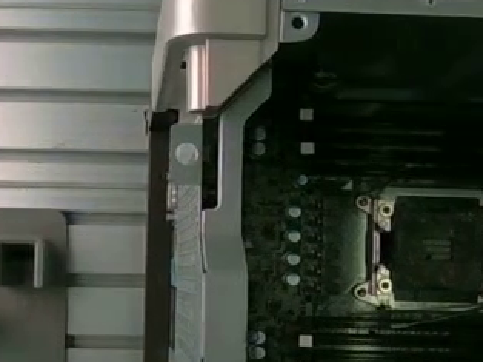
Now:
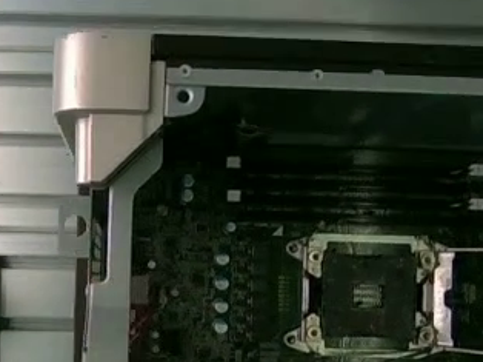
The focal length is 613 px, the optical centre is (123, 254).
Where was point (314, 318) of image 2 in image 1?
[384, 271]
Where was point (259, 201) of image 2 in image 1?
[329, 154]
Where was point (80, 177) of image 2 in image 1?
[193, 105]
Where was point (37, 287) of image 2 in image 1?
[105, 243]
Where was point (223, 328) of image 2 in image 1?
[295, 281]
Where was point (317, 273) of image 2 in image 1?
[387, 227]
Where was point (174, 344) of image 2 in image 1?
hidden
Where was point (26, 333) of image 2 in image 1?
[94, 289]
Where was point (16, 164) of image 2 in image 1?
[84, 121]
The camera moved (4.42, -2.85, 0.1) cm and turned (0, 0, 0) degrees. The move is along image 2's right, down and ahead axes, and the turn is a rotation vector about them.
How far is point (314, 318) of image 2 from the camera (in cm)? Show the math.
Match in image 1: (384, 271)
Lens distortion: small
Without the rotation = (384, 271) rotated by (0, 0, 0) degrees = (384, 271)
Parallax in x = 384 − 314 = 70 px
Pixels from centre = 384 − 123 = 261 px
Depth = (focal length × move right − pixels from centre × move ahead) ÷ parallax = (613 × 4.42 − 261 × 0.1) ÷ 70 = (2709.46 − 26.1) ÷ 70 = 2683.36 ÷ 70 = 38.3 cm
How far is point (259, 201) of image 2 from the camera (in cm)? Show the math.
Match in image 1: (329, 154)
Lens distortion: small
Without the rotation = (329, 154) rotated by (0, 0, 0) degrees = (329, 154)
Parallax in x = 329 − 259 = 70 px
Pixels from centre = 329 − 123 = 206 px
Depth = (focal length × move right − pixels from centre × move ahead) ÷ parallax = (613 × 4.42 − 206 × 0.1) ÷ 70 = (2709.46 − 20.6) ÷ 70 = 2688.86 ÷ 70 = 38.4 cm
